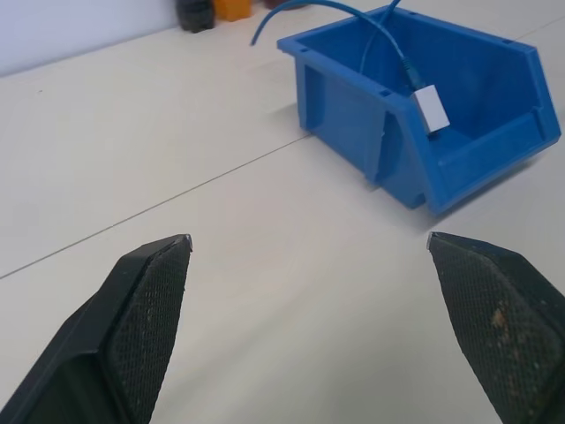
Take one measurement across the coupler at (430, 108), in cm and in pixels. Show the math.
True size ≈ 3.6 cm
Opposite edges: (422, 88), (439, 129)
Apparent size = √((439 − 422)² + (129 − 88)²) = 44 px
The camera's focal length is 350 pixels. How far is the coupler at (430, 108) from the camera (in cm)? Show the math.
Depth = focal length × true size ÷ apparent size = 350 × 3.6 ÷ 44 = 28.6 cm
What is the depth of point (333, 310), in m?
0.192
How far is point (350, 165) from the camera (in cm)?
28.1
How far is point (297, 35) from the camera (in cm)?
28.4
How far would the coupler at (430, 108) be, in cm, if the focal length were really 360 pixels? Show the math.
Depth = focal length × true size ÷ apparent size = 360 × 3.6 ÷ 44 = 29.5 cm
